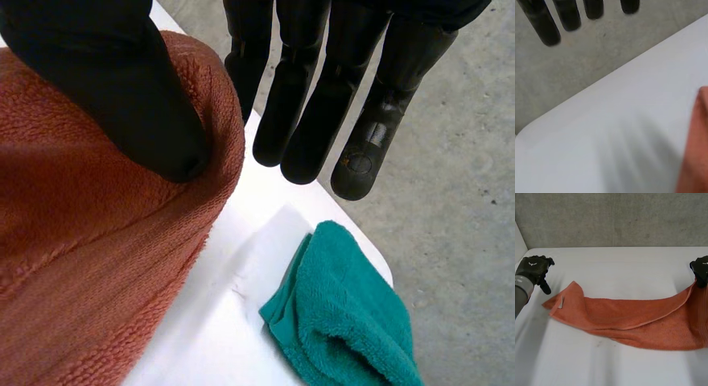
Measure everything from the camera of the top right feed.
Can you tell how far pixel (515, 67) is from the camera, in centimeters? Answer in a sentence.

The estimated depth of pixel (515, 67) from the camera is 60 cm.

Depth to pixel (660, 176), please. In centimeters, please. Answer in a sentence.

Pixel (660, 176) is at a depth of 24 cm.

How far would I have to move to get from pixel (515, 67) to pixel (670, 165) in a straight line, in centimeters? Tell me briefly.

Straight-line distance, pixel (515, 67) to pixel (670, 165): 50 cm.

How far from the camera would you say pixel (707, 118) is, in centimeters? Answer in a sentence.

From where the picture was taken, pixel (707, 118) is about 26 cm away.

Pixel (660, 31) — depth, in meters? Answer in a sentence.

The distance from the camera to pixel (660, 31) is 0.63 m.

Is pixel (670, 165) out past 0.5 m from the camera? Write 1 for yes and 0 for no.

0

